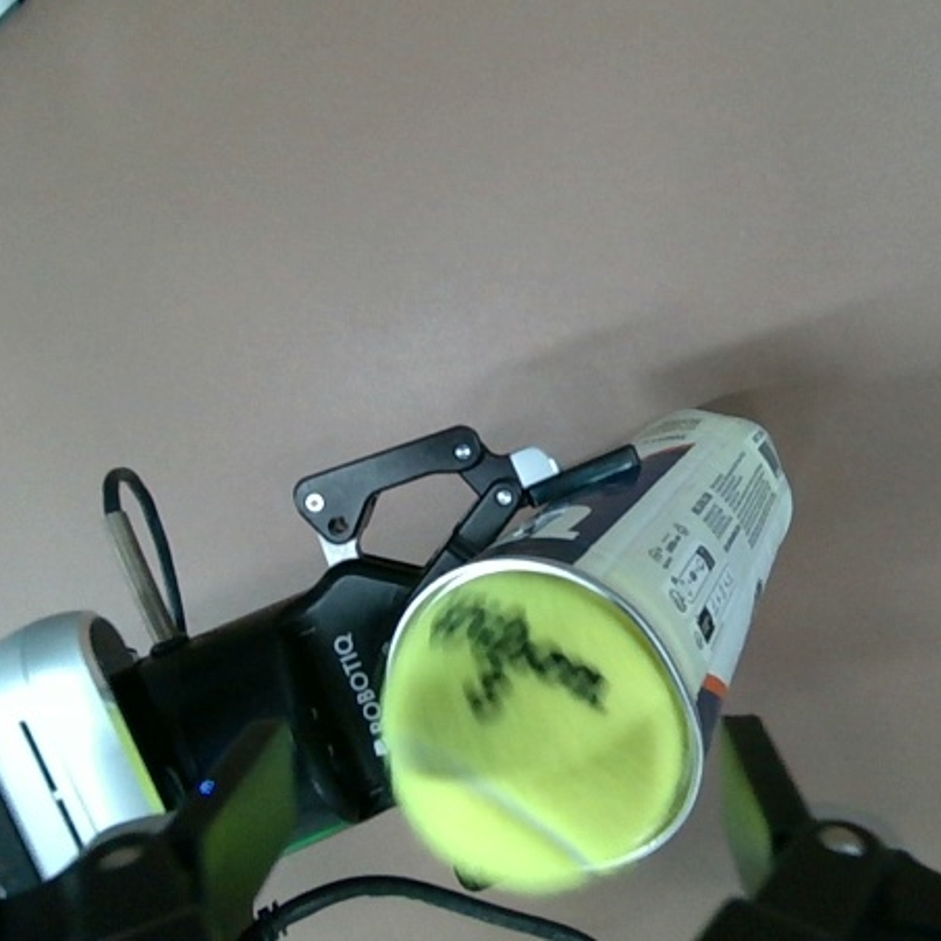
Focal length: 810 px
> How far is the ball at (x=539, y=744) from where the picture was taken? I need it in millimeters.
The ball at (x=539, y=744) sits about 144 mm away.
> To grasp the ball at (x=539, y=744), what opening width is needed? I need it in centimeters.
5.8 cm or so.
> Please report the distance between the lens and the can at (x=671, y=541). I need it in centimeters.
Close to 17.2 cm.
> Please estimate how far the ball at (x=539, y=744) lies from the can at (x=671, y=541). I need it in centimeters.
approx 5.2 cm
